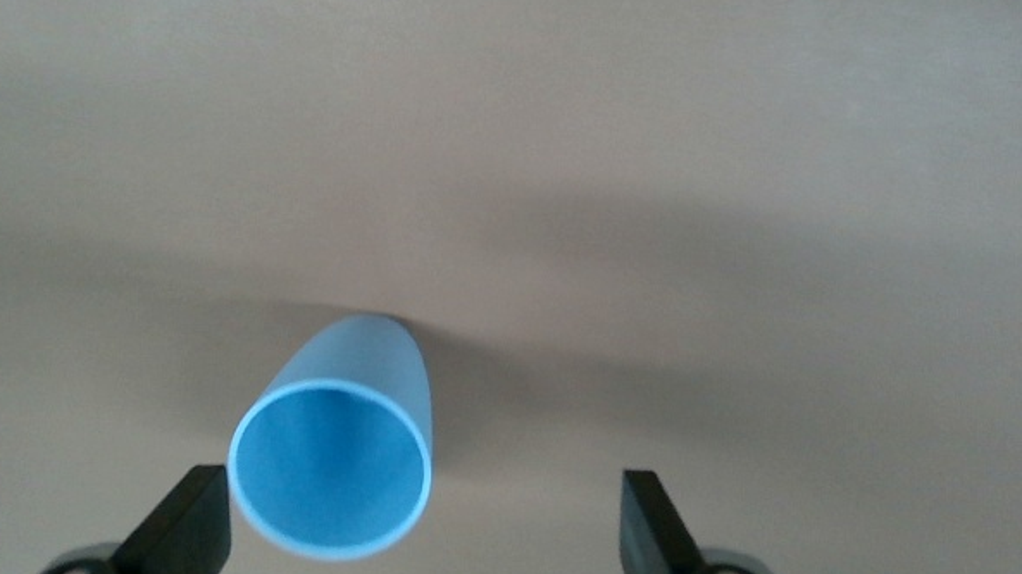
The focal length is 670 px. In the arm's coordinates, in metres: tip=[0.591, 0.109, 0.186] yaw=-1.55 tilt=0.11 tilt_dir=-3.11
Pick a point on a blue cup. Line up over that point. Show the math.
Blue cup: at (330, 454)
Going straight down, the gripper lands at: (449, 277)
Offset right in the image ≈ -0.057 m
Offset up in the image ≈ -0.073 m
Image right, in the arm's axes = (cos(yaw), sin(yaw)) = (cos(-1.55), sin(-1.55)) = (0.021, -1.000)
Image up, in the arm's axes = (-sin(yaw), cos(yaw)) = (1.000, 0.021)
Move = offset right · image right + offset up · image up = -0.057 · (0.021, -1.000) + (-0.073) · (1.000, 0.021) = (-0.074, 0.055) m
New position = tip + move = (0.591, 0.109) + (-0.074, 0.055) = (0.517, 0.164) m
Length of the move = √((-0.074)² + 0.055²) = 0.092 m
Lined up to begin with (within 0.02 m)? 0.092 ≥ 0.02, so no
